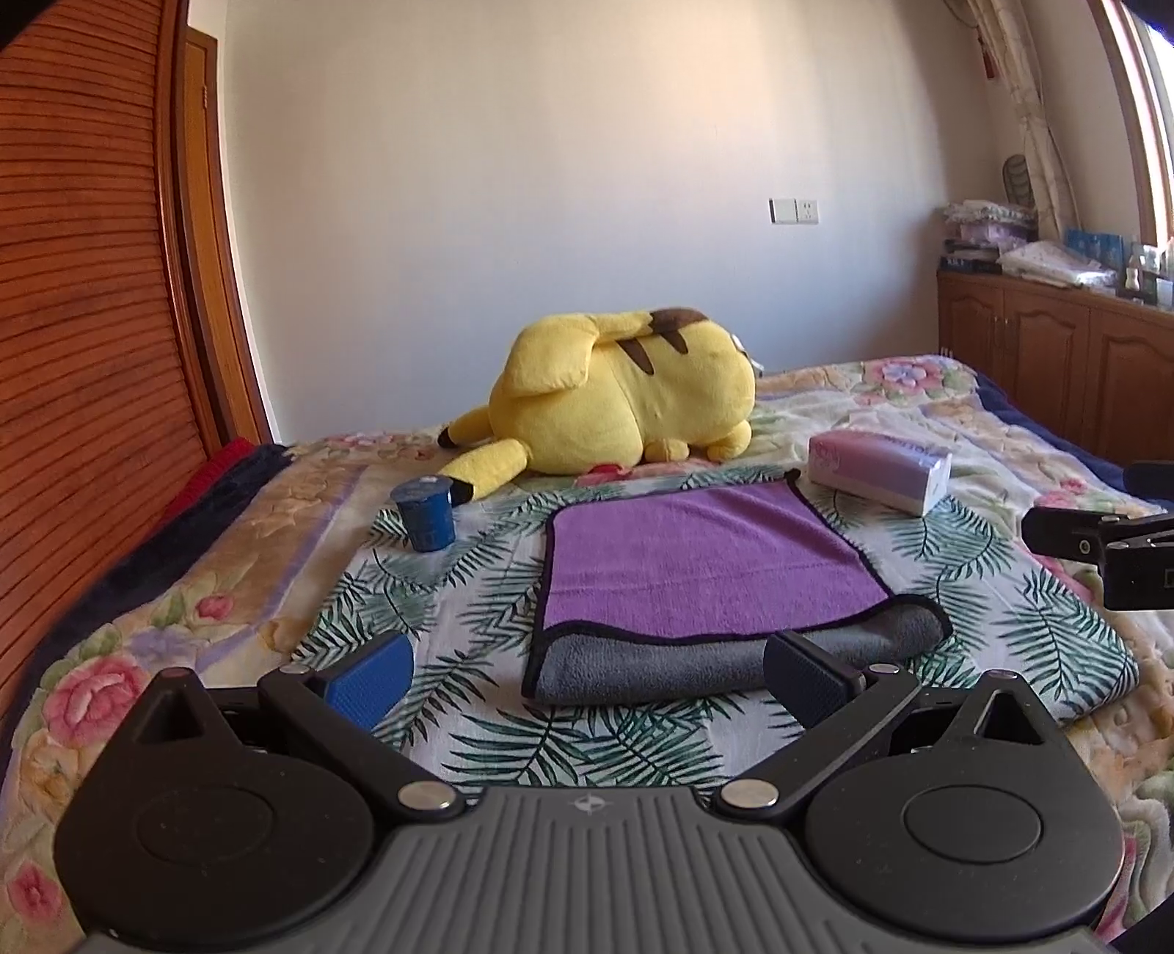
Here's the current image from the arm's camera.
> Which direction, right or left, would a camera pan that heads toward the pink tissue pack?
right
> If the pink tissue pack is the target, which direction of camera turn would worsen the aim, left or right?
left
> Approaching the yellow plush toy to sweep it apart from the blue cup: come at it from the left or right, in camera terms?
left
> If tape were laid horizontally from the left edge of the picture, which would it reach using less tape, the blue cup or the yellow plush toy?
the blue cup
